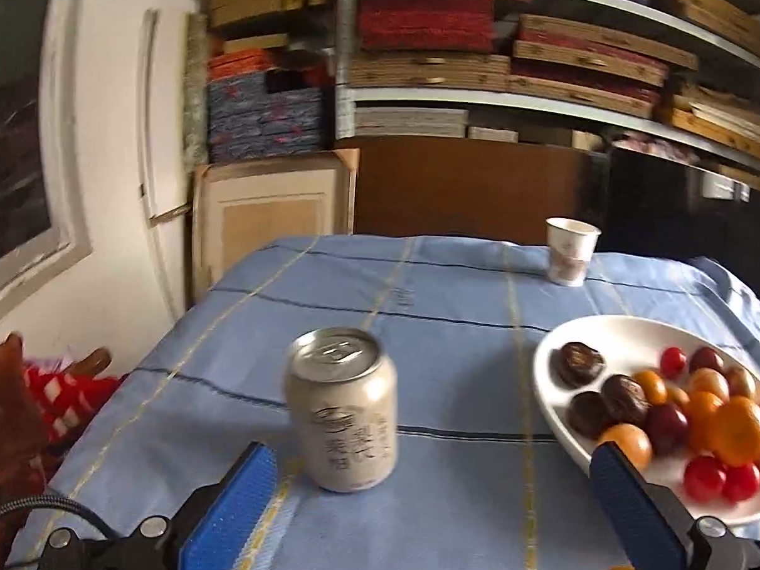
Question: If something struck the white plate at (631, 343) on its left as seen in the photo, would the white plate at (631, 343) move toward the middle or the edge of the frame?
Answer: The edge

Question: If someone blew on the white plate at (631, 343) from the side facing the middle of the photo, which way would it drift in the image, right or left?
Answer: Right

